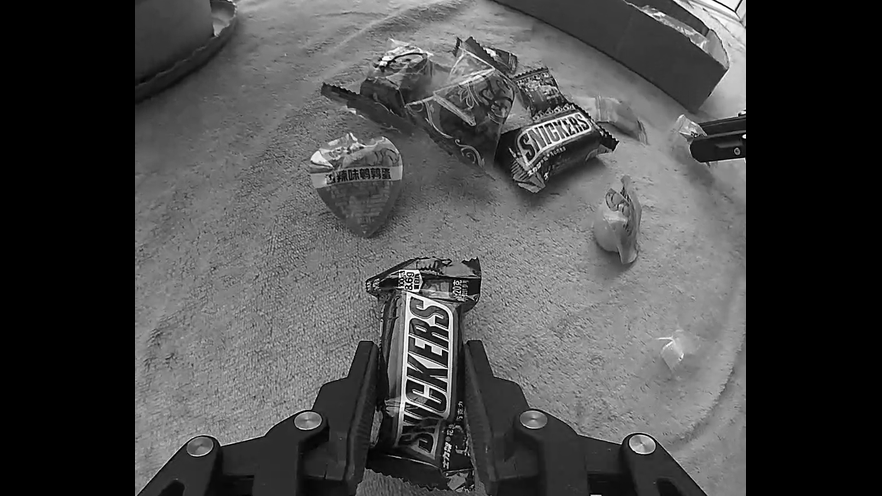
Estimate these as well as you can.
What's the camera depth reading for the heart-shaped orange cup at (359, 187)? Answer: About 15.0 centimetres from the camera.
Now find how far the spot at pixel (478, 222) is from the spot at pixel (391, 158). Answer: roughly 4.9 centimetres
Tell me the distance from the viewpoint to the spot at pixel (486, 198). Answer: Somewhere near 17.4 centimetres.
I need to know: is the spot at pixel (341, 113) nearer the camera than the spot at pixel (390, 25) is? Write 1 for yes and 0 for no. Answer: 1
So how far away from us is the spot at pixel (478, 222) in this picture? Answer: Depth: 16.7 centimetres.
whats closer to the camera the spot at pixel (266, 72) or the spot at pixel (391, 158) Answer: It's the spot at pixel (391, 158).
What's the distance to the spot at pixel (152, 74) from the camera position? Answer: The depth is 16.9 centimetres.
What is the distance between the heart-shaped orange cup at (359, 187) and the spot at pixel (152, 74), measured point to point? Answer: The distance is about 18.9 centimetres.
